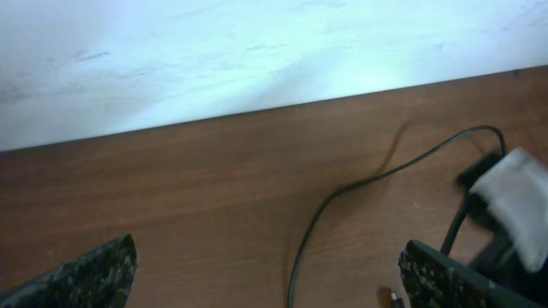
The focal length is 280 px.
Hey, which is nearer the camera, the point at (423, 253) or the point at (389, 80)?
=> Pretty sure it's the point at (423, 253).
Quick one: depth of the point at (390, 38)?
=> Somewhere near 36.8 cm.
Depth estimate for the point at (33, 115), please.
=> Roughly 38.4 cm.
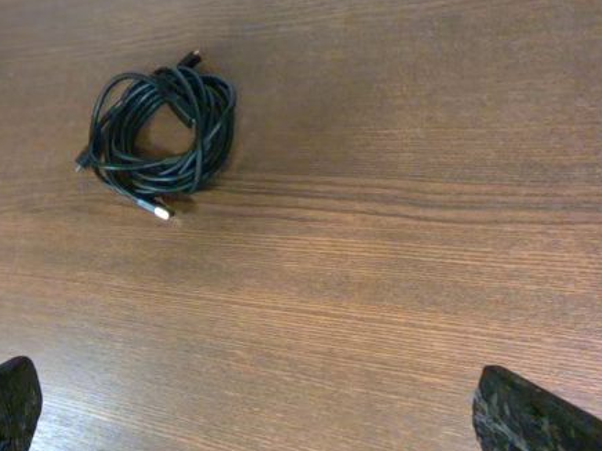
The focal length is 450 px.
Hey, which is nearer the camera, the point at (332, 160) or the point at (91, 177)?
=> Pretty sure it's the point at (332, 160).
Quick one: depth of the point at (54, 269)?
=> Somewhere near 39.2 cm.
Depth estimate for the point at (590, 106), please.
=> Roughly 31.1 cm.
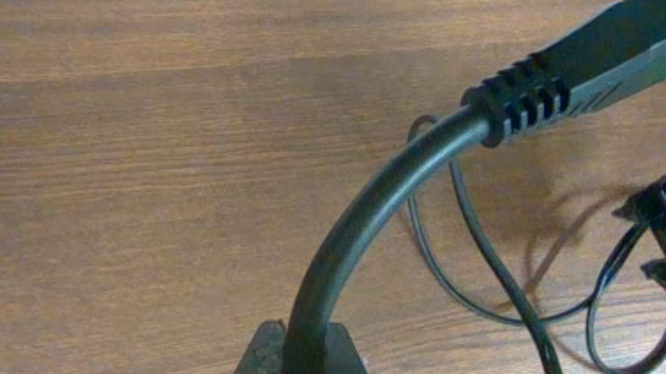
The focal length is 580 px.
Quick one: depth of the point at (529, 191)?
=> Somewhere near 52.5 cm.
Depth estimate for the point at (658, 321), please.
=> Roughly 52.3 cm.
